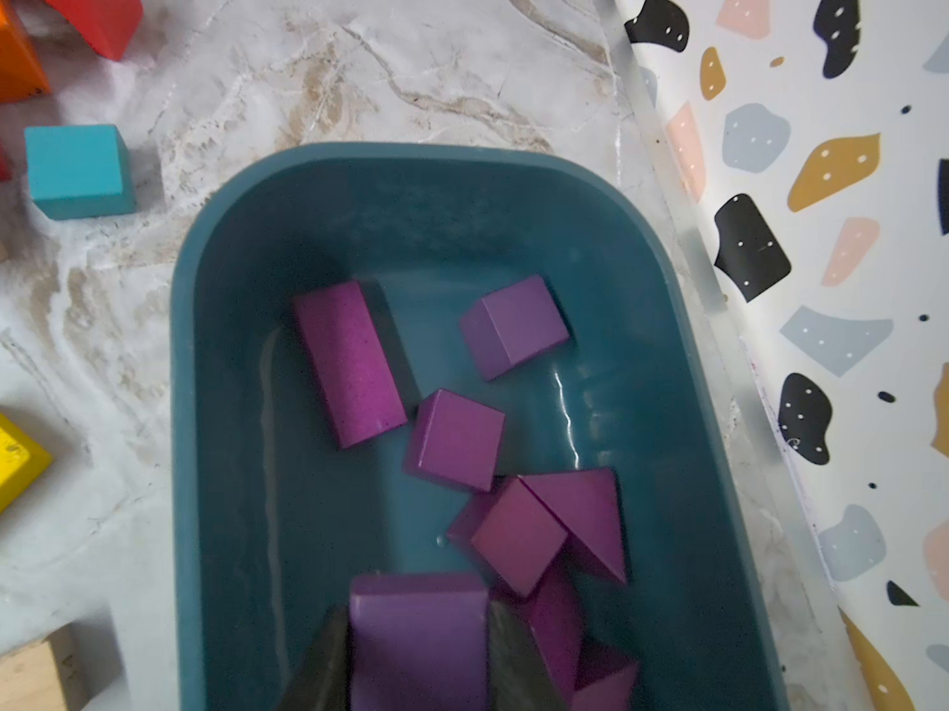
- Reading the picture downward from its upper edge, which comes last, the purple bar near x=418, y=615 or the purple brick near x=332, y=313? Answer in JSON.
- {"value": "the purple bar"}
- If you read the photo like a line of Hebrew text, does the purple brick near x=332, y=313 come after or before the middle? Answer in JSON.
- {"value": "after"}
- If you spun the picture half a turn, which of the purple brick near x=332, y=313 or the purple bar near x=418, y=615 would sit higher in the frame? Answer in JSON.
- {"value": "the purple bar"}
